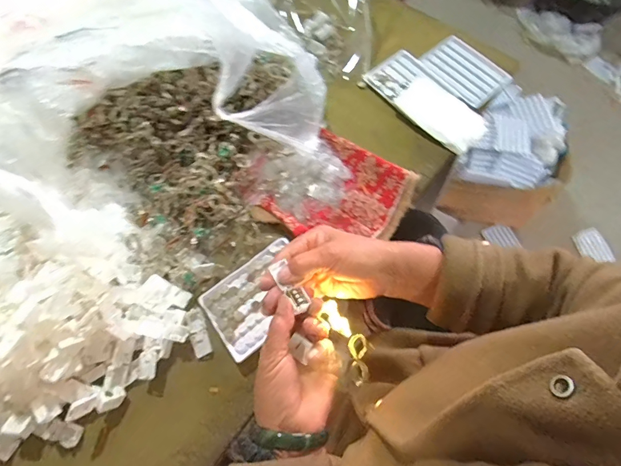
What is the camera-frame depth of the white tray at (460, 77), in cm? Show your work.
Opposite edges: (431, 48), (496, 95)
Real size across the line of sight ≈ 13.2 cm
Apparent size = √((496 − 431)² + (95 − 48)²) = 80 px
Focal length ≈ 380 px
Distance from the camera = focal length × real size ÷ apparent size = 380 × 13.2 ÷ 80 = 62.7 cm
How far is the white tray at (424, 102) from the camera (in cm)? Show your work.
Opposite edges: (381, 62), (475, 142)
Real size across the line of sight ≈ 19.4 cm
Apparent size = √((475 − 381)² + (142 − 62)²) = 123 px
Distance from the camera = focal length × real size ÷ apparent size = 380 × 19.4 ÷ 123 = 59.9 cm
